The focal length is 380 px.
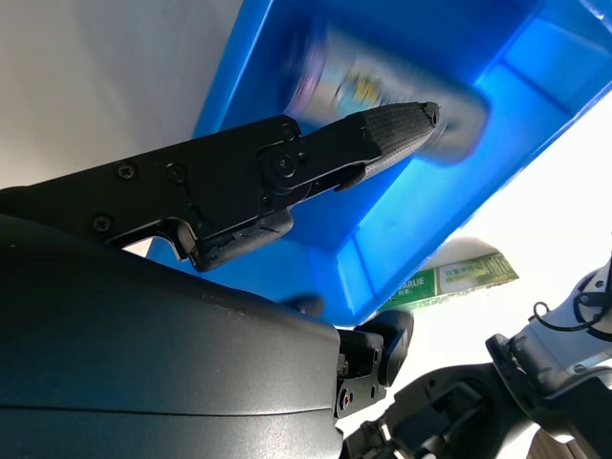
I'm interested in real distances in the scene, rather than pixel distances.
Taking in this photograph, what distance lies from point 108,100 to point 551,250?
1.475 feet

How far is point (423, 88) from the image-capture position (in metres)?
0.197

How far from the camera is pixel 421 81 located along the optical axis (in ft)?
0.644

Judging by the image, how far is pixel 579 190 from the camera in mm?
352

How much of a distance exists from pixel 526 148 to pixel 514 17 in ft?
0.248

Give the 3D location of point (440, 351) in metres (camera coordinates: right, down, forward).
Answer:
(0.189, 0.181, 0.561)

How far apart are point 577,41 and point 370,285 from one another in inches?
7.72

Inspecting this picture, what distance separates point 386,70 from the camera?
0.187m

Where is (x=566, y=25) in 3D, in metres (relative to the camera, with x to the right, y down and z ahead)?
(0.129, -0.105, 0.190)

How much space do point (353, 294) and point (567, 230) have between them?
261 mm

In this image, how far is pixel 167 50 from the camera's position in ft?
0.661

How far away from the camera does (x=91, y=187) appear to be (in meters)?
0.070

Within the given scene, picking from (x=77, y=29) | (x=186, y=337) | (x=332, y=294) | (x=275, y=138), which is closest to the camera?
(x=186, y=337)

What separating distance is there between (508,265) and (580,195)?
0.099m

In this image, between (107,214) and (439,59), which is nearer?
(107,214)

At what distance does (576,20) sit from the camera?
18.4 centimetres

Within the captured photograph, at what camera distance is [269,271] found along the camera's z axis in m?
0.292

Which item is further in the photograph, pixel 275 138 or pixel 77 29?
pixel 77 29

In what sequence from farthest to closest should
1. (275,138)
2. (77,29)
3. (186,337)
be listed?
1. (77,29)
2. (275,138)
3. (186,337)

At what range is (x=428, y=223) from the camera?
0.251m

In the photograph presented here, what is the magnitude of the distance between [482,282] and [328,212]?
202 mm

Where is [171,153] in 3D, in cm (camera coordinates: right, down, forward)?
(-3.0, -1.6, 7.8)

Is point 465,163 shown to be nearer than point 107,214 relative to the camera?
No
